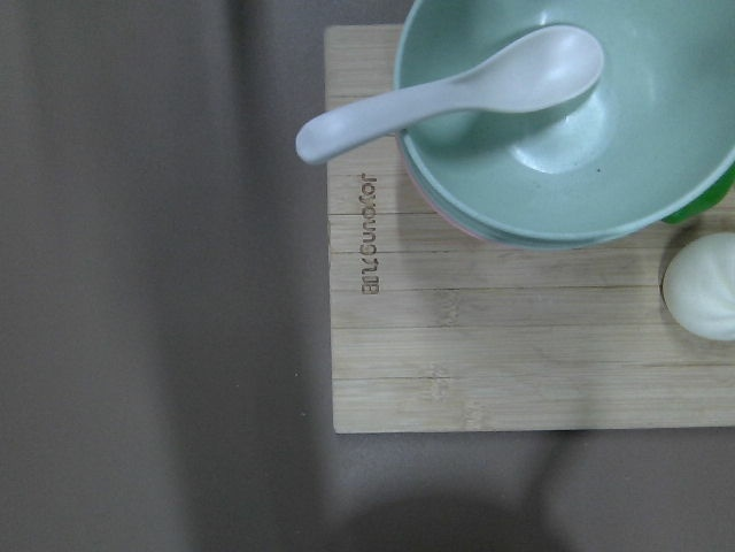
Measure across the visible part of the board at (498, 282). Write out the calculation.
Physical size: about 19.6 cm
Edges: (330, 285), (659, 280)
Apparent size = sqrt((659 - 330)^2 + (285 - 280)^2) = 329 px
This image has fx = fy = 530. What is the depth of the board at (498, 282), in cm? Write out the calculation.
Depth = focal length * physical size / apparent size = 530 * 19.6 / 329 = 31.6 cm
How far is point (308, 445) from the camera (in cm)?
33.0
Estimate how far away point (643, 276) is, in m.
0.315
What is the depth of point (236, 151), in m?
0.322
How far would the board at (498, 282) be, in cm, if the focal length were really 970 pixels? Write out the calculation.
Depth = focal length * physical size / apparent size = 970 * 19.6 / 329 = 57.8 cm
